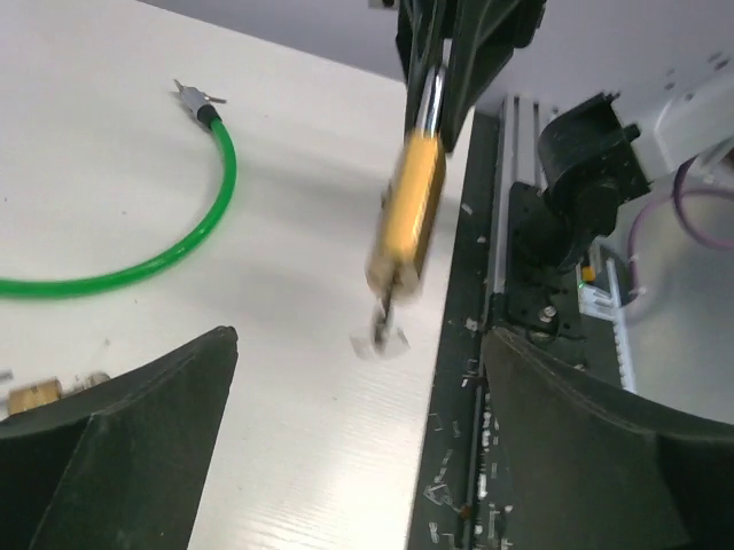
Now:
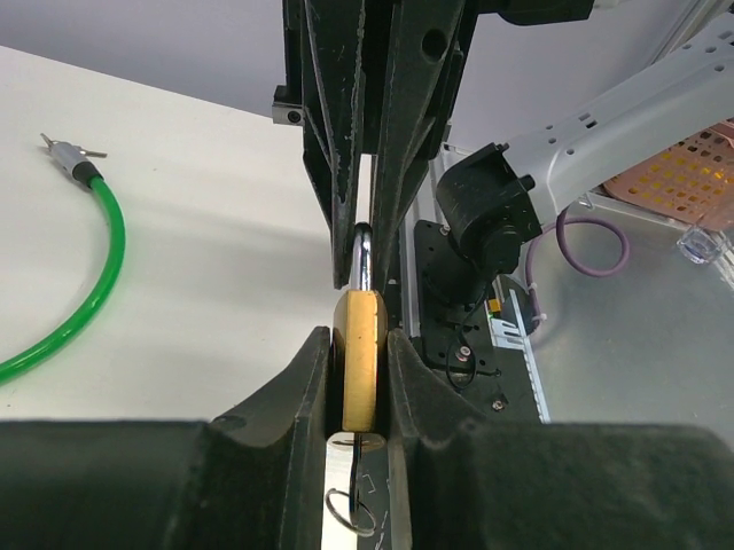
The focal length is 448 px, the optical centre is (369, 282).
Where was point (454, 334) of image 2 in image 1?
[540, 294]
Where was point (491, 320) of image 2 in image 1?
[582, 287]
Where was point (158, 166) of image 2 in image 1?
[270, 113]
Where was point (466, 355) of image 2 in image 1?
[549, 316]
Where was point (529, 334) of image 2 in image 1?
[623, 306]
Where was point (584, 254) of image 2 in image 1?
[700, 234]
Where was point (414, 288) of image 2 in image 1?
[503, 246]
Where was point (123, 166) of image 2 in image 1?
[239, 112]
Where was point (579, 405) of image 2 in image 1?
[671, 385]
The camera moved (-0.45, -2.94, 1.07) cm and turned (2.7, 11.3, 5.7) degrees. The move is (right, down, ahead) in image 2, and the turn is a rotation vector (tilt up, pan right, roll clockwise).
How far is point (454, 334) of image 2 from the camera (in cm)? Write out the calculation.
Match in image 1: (540, 294)
Lens distortion: small
With the camera's turn undone = (540, 294) rotated by (-2.7, -11.3, -5.7) degrees = (446, 302)
Shift in y = 302 - 334 = -32 px
Pixels from centre = 302 - 282 = 20 px
Depth = (focal length * move down - pixels from centre * move ahead) / shift = (448 * (-2.94) - 20 * 1.07) / (-32) = (-1317.12 - 21.4) / (-32) = -1338.52 / (-32) = 41.8 cm
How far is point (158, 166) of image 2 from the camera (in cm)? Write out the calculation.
Match in image 1: (270, 113)
Lens distortion: small
With the camera's turn undone = (270, 113) rotated by (-2.7, -11.3, -5.7) degrees = (158, 142)
Shift in y = 142 - 166 = -24 px
Pixels from centre = 142 - 282 = -140 px
Depth = (focal length * move down - pixels from centre * move ahead) / shift = (448 * (-2.94) - (-140) * 1.07) / (-24) = (-1317.12 - (-149.8)) / (-24) = -1167.32 / (-24) = 48.6 cm
